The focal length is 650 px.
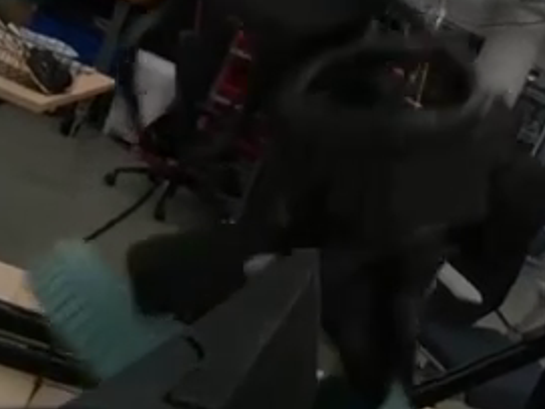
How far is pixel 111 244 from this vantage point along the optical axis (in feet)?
10.461

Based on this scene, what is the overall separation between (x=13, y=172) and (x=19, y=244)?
2.519ft

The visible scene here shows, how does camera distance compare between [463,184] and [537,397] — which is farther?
[537,397]

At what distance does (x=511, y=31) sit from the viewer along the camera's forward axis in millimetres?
5105

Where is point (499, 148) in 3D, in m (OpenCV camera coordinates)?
(0.082, -0.020, 0.226)

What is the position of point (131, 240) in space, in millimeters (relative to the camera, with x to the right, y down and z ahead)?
(-663, 171, 3309)

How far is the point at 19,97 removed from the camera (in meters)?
1.807

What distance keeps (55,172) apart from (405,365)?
3.619m

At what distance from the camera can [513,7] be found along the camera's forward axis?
5.076 m

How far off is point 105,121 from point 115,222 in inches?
57.91

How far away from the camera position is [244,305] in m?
0.086

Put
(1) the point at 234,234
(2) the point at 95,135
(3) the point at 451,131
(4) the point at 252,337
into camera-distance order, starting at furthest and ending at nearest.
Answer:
(2) the point at 95,135 > (1) the point at 234,234 > (3) the point at 451,131 > (4) the point at 252,337

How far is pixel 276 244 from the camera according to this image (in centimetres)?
25.0

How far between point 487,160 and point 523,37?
544.2 cm

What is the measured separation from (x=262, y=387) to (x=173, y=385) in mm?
12

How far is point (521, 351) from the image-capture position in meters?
0.663

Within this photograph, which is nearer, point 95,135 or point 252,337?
point 252,337

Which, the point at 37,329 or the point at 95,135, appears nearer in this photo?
the point at 37,329

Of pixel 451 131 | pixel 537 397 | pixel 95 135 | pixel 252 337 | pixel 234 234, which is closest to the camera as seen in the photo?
pixel 252 337

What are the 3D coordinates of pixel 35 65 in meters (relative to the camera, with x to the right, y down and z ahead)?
(-0.670, -0.401, 1.976)

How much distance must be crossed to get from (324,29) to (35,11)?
14.522 feet

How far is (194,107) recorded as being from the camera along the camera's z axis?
3.643m

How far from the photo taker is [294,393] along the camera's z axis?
87 millimetres
